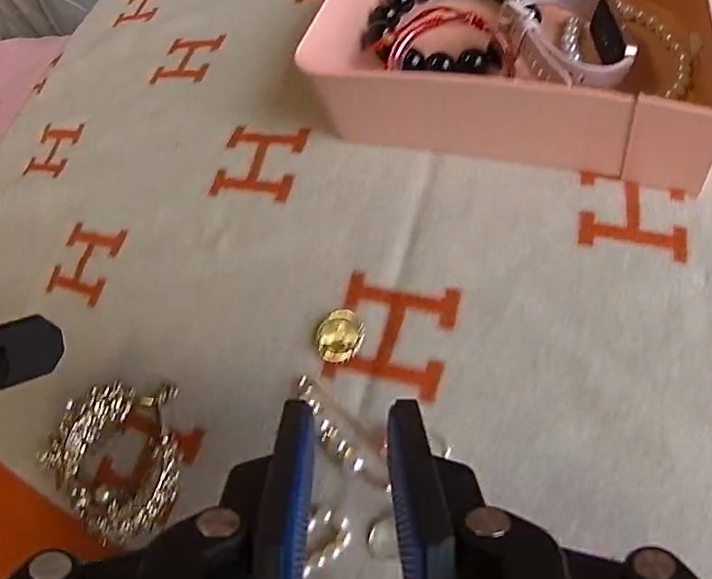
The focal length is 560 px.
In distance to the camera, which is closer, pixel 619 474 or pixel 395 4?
pixel 619 474

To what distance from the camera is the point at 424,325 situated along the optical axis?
203 mm

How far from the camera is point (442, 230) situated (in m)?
0.218

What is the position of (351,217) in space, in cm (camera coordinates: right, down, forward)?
(-0.2, -3.0, 23.2)

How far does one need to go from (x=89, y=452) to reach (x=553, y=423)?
194 millimetres

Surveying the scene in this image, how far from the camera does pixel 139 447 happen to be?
21.5 cm

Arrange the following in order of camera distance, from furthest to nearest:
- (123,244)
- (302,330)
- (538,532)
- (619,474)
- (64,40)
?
(64,40), (123,244), (302,330), (619,474), (538,532)

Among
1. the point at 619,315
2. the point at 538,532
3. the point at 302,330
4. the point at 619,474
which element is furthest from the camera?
the point at 302,330

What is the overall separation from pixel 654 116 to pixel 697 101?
2.15 inches

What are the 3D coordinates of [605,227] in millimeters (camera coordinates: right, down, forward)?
(97, -24, 198)

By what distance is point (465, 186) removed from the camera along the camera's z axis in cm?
22.3

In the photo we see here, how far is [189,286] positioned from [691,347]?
209mm

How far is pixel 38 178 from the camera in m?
0.316

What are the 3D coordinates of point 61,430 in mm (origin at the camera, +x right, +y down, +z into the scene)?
(-139, 68, 229)

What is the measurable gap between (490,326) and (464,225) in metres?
0.044

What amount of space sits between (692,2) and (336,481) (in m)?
0.255

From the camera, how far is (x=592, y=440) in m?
0.168

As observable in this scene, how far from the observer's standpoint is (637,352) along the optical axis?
17.6 centimetres

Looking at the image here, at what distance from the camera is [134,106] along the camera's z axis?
1.033 ft

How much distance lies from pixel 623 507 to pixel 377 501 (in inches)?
3.31

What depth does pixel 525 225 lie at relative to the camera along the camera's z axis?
0.208m

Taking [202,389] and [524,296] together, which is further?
[202,389]

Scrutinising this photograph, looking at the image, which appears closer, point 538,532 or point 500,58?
point 538,532
